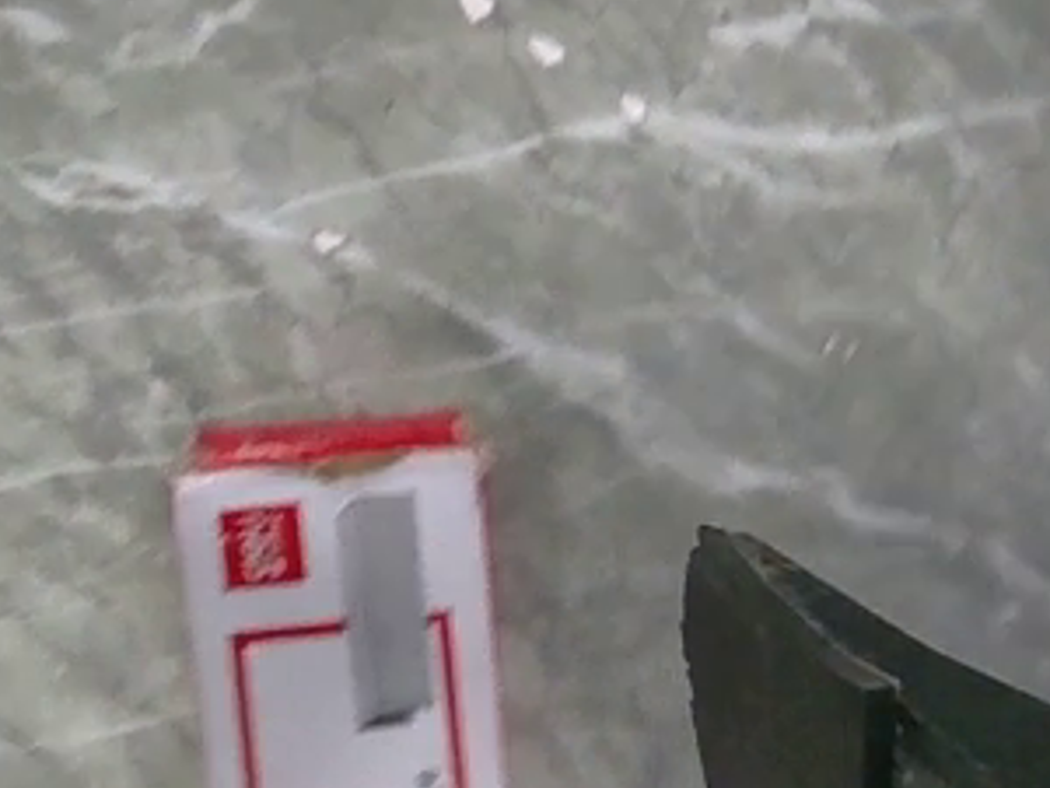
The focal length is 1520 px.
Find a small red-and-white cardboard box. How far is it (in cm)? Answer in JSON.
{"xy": [337, 502], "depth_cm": 18.4}
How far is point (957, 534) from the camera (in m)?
0.20
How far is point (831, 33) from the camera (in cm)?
19.6
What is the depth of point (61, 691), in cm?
19.8
